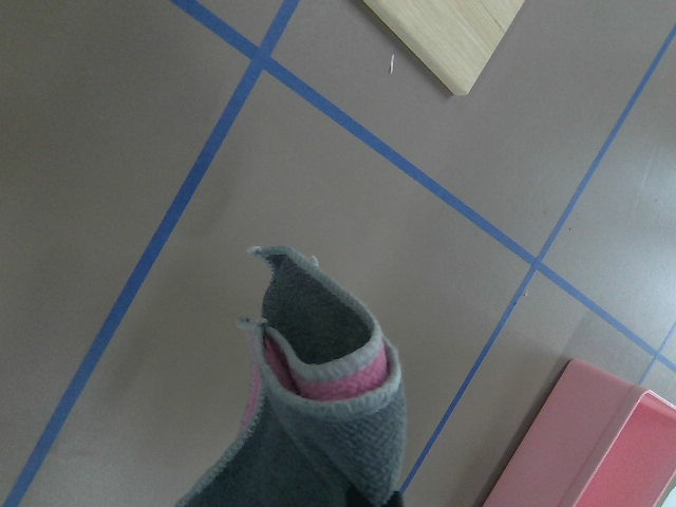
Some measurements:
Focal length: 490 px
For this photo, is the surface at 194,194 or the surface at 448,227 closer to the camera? the surface at 194,194
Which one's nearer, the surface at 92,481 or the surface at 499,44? the surface at 92,481
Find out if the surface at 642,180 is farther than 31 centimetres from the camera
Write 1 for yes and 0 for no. 1
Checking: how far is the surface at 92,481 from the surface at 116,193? approximately 23.2 centimetres
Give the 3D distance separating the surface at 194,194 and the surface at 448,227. approximately 25.0 centimetres
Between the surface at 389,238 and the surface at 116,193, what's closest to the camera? the surface at 116,193
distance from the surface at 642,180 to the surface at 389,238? approximately 38.6 centimetres
